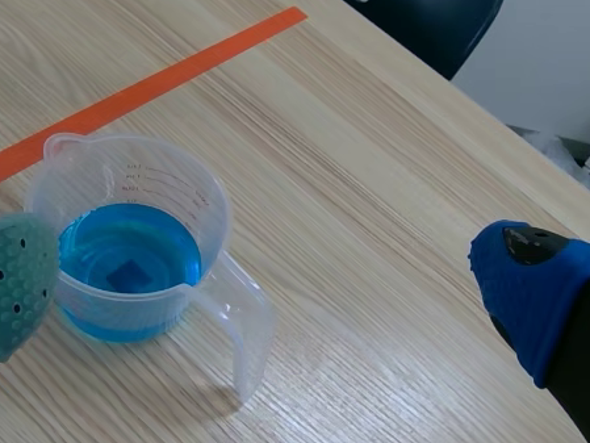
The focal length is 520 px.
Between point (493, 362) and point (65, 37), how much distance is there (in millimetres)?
414

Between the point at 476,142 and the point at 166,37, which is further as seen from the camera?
the point at 476,142

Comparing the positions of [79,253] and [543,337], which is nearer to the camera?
[543,337]

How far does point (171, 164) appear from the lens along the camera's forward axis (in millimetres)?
280

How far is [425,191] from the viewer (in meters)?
0.444

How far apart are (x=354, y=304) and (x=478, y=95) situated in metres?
1.386

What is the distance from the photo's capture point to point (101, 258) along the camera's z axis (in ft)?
0.989

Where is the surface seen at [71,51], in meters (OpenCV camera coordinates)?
(-0.174, -0.132, 0.406)

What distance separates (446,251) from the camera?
1.358 feet

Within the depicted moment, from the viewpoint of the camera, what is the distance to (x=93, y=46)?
0.415 metres

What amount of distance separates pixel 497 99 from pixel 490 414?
141.4cm

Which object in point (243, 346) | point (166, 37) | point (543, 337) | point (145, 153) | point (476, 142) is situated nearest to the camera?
point (543, 337)

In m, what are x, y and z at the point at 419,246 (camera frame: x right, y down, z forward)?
(0.100, 0.020, 0.409)

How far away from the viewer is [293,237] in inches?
14.79

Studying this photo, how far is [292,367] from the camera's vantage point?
323mm

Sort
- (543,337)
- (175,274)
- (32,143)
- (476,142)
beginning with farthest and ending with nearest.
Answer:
1. (476,142)
2. (32,143)
3. (175,274)
4. (543,337)

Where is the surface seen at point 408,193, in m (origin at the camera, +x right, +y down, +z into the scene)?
(0.096, -0.023, 0.435)

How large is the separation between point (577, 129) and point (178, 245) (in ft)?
5.610

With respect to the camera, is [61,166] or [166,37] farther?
[166,37]

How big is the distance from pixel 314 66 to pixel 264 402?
316 mm

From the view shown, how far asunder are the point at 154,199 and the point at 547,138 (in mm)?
1719

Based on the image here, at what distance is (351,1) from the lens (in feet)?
2.382

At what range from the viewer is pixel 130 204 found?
0.984ft
